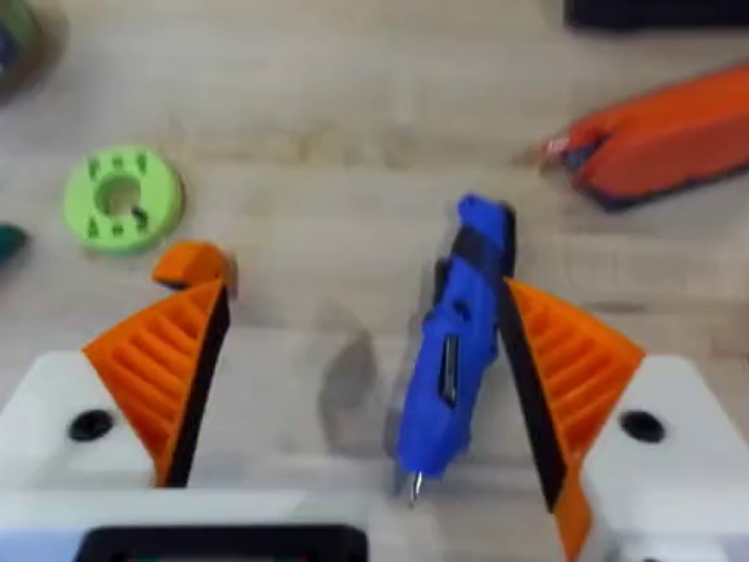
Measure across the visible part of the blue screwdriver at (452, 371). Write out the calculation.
Actual size ≈ 19.3 cm
Opposite edges: (428, 476), (491, 202)
Size in pixels = √((491 - 428)² + (476 - 202)²) = 281 px
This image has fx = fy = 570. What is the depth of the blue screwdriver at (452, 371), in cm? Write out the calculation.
Depth = focal length · actual size / size in pixels = 570 · 19.3 / 281 = 39.1 cm
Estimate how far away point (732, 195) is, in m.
0.440
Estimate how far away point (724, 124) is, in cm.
35.8
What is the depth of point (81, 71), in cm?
49.5
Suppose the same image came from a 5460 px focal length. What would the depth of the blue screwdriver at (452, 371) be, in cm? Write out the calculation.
Depth = focal length · actual size / size in pixels = 5460 · 19.3 / 281 = 375.0 cm
